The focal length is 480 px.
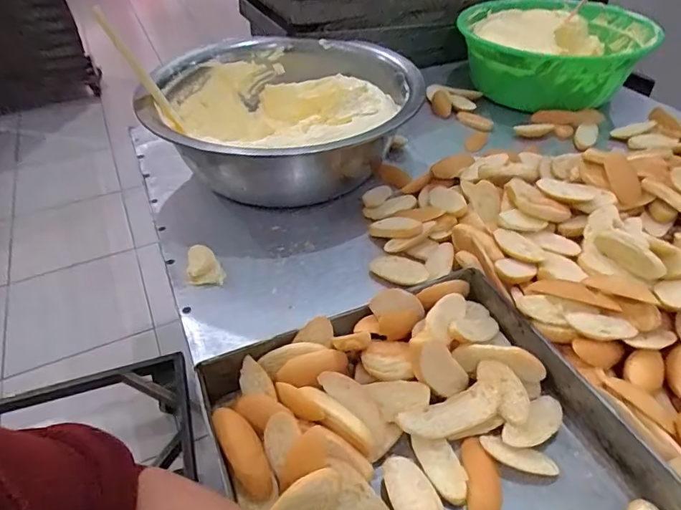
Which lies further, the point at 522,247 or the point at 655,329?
the point at 522,247

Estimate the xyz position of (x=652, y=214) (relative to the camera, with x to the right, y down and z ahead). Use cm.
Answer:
(45.4, -5.9, 69.9)

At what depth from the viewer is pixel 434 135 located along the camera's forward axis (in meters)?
0.984

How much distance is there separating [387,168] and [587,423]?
0.522 meters

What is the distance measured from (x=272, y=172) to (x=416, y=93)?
27.8 cm

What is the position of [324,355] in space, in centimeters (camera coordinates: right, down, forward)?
(-1.7, 10.9, 52.1)

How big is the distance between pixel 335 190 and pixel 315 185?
0.040 m

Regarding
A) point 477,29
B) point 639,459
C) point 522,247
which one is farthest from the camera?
point 477,29

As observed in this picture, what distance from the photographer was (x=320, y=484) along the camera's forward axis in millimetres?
419

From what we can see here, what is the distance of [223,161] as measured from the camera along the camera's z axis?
75.3 centimetres

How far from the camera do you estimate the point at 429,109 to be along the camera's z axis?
1055 millimetres

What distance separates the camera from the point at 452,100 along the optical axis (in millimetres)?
1058

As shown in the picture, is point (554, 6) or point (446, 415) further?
point (554, 6)

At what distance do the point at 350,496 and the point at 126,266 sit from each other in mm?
1320

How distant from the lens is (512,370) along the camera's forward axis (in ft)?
1.719

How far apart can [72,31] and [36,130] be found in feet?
2.005

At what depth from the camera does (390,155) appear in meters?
0.932

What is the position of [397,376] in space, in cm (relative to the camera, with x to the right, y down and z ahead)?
(6.0, 12.7, 50.4)

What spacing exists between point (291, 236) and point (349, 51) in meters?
0.418

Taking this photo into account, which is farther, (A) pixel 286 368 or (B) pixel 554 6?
(B) pixel 554 6

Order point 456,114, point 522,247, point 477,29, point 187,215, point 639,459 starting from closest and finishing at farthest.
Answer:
point 639,459
point 522,247
point 187,215
point 456,114
point 477,29

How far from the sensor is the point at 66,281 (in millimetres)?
1531

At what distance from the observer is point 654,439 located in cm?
44.0
